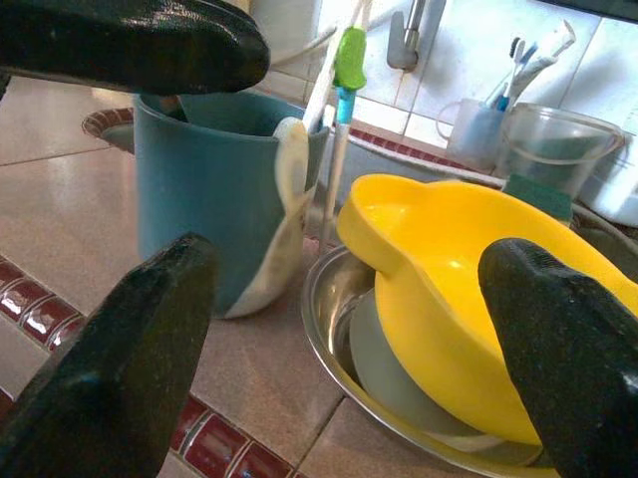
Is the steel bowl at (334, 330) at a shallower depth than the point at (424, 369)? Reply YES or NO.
NO.
